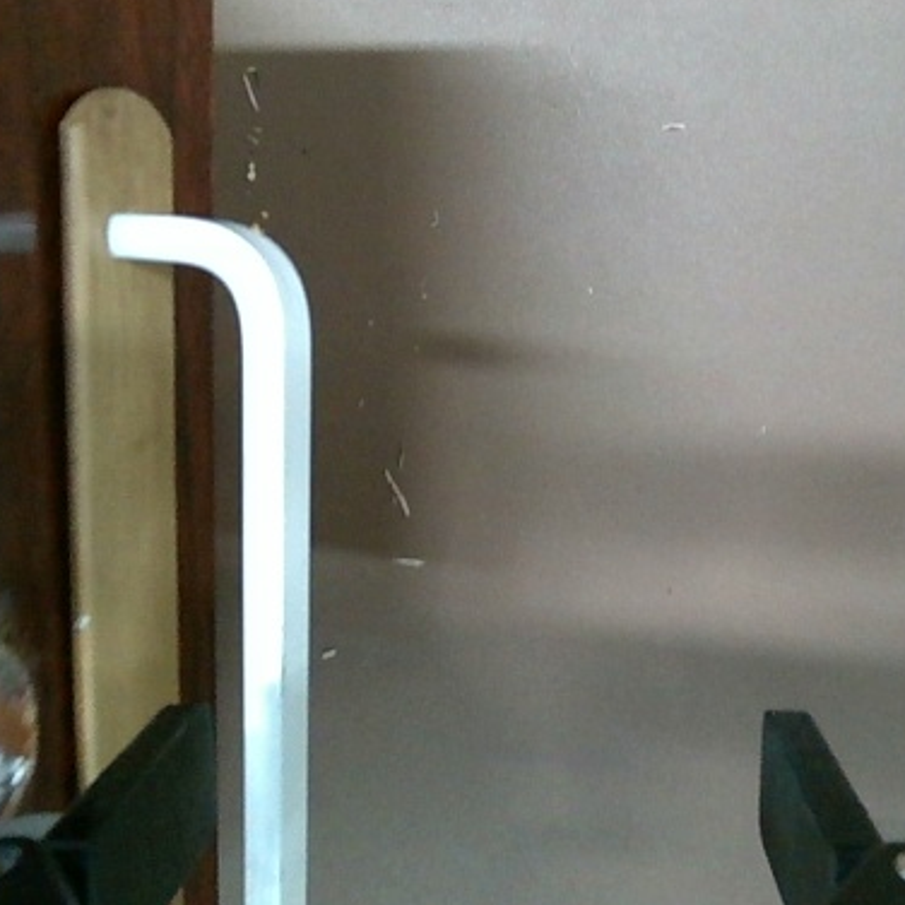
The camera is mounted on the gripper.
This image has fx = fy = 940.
In gripper coordinates, the offset from the fingertips to the white U-shaped bar handle at <261, 277> is four centimetres left, eight centimetres up and one centimetre back.
